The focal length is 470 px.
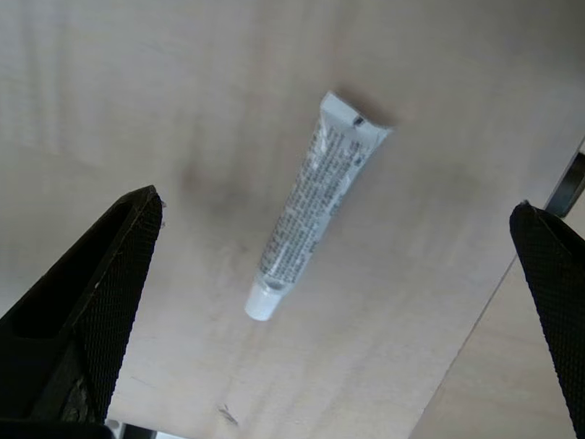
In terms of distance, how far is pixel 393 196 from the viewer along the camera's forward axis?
13.2 centimetres

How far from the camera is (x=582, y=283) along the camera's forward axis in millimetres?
92

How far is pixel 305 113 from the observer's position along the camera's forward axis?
0.12 m

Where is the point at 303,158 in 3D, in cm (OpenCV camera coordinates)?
(0.3, -1.6, 12.7)

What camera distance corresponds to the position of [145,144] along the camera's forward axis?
126 millimetres

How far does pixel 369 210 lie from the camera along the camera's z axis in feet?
0.44

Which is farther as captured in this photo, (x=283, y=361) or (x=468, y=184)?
(x=283, y=361)

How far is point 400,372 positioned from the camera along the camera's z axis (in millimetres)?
161

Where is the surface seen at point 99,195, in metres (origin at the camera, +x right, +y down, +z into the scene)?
(-0.056, -0.007, 0.134)

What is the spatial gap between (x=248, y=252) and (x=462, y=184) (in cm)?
6.5

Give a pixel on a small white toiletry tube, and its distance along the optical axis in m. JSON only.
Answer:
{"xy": [311, 205], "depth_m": 0.124}

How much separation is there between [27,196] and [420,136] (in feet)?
0.37

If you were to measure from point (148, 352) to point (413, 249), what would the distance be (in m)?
0.10

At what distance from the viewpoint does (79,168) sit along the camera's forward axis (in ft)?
0.43

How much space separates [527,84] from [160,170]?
3.86 inches

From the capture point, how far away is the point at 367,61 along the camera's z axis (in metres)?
0.12

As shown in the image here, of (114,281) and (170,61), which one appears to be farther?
(170,61)

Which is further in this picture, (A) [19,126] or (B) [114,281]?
(A) [19,126]
